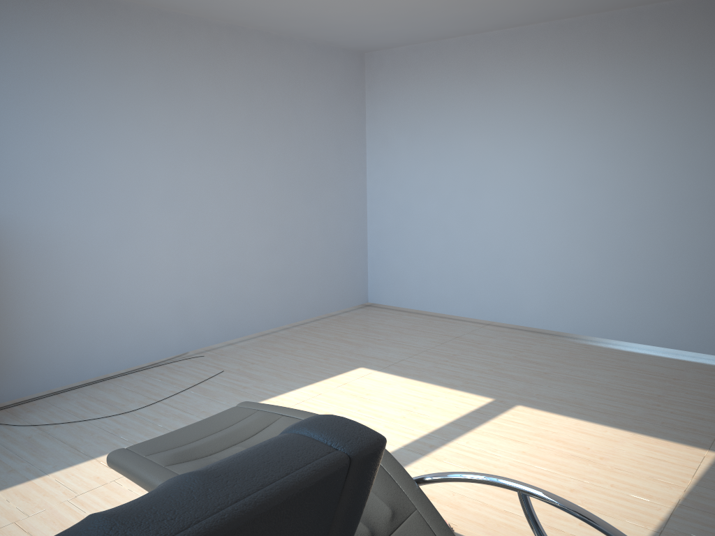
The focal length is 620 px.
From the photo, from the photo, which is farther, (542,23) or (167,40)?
(542,23)

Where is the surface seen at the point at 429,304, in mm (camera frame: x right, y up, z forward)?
(801, -410, 6926)

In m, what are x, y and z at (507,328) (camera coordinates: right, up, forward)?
(1.54, -0.62, 6.32)

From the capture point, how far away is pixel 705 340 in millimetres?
5193

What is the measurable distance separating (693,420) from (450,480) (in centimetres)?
269

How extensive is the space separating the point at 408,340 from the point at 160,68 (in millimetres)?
3249

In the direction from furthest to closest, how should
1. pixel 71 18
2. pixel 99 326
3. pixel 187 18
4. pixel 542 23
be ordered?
1. pixel 542 23
2. pixel 187 18
3. pixel 99 326
4. pixel 71 18

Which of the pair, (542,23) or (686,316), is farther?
(542,23)

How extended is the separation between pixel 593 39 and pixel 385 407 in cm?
372

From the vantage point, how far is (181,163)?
5297 millimetres

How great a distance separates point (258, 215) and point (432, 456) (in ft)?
10.7

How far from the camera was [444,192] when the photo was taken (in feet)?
21.7

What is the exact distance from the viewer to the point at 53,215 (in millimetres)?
4499

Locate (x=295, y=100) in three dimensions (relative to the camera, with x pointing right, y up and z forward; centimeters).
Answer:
(-63, 170, 626)

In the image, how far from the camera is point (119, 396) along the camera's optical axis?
4539 mm

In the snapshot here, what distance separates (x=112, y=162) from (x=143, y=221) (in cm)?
53

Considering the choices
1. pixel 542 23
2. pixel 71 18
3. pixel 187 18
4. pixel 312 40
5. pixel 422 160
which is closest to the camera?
pixel 71 18

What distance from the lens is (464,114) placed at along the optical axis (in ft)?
20.8

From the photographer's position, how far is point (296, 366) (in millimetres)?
5195

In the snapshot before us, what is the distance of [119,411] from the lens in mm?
4258

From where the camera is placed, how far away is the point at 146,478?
1.86 m

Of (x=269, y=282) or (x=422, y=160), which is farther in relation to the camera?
(x=422, y=160)

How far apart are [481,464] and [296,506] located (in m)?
2.88
